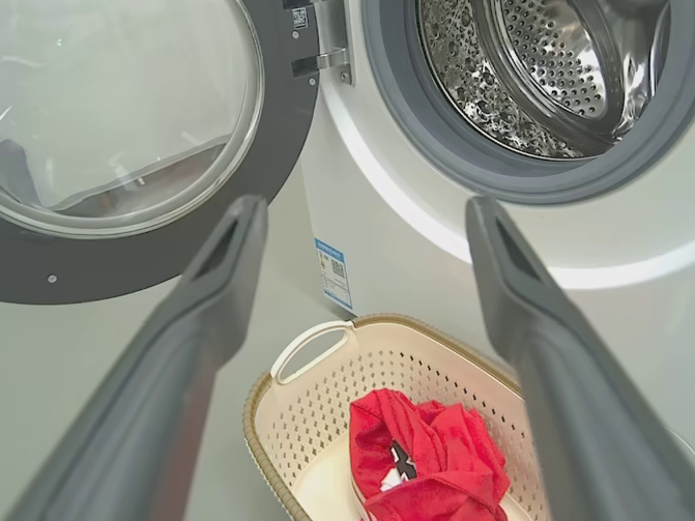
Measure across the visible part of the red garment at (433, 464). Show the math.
Physical span ≈ 14.8 cm
Opposite edges: (351, 464), (503, 464)
Span in the image = 503 - 351 = 152 px
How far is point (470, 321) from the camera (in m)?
0.559
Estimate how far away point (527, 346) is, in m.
0.079
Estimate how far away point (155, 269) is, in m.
0.495
